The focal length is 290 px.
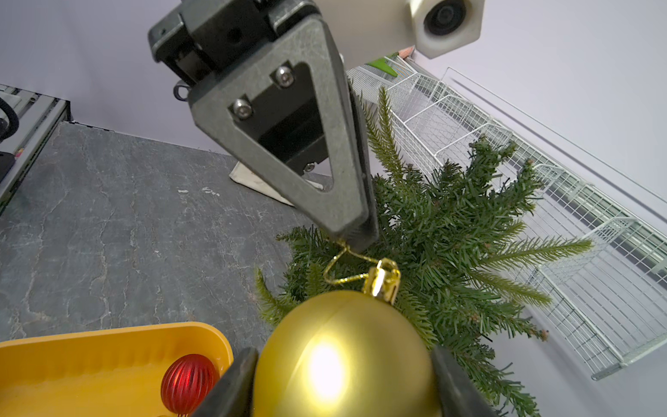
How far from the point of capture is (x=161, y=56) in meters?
0.11

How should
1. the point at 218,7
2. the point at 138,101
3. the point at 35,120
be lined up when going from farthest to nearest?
the point at 138,101, the point at 35,120, the point at 218,7

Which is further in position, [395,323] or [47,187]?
[47,187]

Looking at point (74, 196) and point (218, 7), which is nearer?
point (218, 7)

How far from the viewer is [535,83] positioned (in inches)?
19.38

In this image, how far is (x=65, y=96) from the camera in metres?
0.63

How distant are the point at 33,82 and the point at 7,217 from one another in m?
0.34

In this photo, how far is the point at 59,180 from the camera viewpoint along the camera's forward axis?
500 millimetres

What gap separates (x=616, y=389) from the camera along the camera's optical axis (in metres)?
0.39

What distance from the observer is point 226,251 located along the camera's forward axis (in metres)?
0.55

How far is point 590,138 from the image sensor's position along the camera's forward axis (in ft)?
1.37

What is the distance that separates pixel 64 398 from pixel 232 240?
299 millimetres

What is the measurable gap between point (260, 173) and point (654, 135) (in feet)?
1.66

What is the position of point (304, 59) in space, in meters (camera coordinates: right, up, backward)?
(-0.010, 0.050, -0.103)

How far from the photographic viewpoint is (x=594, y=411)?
0.40 meters

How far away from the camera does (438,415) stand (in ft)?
0.23

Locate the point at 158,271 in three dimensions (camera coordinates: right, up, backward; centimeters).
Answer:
(-27.5, -9.2, -46.2)

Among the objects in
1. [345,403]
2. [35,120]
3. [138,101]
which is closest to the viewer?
[345,403]

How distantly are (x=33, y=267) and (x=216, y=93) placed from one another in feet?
1.53

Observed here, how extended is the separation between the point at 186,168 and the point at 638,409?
84.9cm

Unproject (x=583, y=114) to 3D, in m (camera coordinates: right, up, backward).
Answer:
(0.378, 0.132, -0.426)

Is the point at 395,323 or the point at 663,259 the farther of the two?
the point at 663,259

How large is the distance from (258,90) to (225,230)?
0.52 metres
